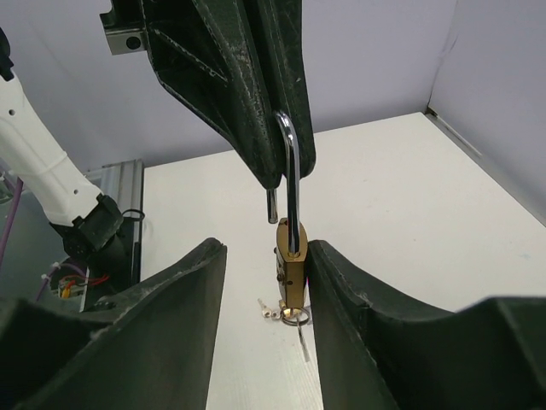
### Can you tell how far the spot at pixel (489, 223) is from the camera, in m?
0.589 meters

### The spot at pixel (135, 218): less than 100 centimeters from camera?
yes

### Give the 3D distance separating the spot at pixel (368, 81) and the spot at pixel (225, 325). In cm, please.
62.4 centimeters

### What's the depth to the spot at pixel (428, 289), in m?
0.511 meters

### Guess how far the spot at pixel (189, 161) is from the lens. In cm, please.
77.5 centimeters

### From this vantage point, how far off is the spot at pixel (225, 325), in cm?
49.5 centimeters

